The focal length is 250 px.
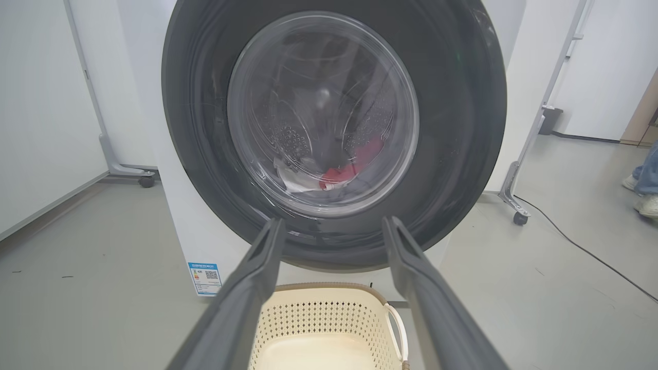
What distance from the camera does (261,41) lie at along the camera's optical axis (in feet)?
1.129

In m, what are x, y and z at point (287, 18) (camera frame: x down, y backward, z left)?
(-0.236, -0.328, 0.057)

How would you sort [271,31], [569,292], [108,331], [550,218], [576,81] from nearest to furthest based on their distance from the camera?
[271,31]
[108,331]
[569,292]
[550,218]
[576,81]

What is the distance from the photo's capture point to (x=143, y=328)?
0.502m

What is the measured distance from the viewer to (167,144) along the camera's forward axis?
390mm

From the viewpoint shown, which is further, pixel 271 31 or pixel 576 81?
pixel 576 81

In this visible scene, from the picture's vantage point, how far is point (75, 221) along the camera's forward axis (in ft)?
2.287

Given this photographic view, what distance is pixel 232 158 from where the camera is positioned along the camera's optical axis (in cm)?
41.3

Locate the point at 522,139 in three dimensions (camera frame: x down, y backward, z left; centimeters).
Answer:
(-21.7, -94.2, -73.2)

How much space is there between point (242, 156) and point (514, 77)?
0.952 metres

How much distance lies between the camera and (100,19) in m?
0.723

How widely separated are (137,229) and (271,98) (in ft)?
2.084

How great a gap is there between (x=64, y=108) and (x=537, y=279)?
63.05 inches

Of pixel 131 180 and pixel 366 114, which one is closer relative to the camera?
pixel 366 114

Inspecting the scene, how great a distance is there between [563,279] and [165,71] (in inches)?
45.24

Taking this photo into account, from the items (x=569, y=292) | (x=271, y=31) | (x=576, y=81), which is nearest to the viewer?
(x=271, y=31)

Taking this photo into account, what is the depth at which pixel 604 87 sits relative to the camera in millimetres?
2170

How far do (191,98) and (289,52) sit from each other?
0.156 metres

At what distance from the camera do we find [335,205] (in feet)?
1.485

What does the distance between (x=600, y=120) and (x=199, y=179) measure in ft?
11.437

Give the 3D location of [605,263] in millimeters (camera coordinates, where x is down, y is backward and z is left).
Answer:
(239, -843, -975)

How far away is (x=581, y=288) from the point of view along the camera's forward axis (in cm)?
74.8

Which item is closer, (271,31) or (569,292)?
(271,31)
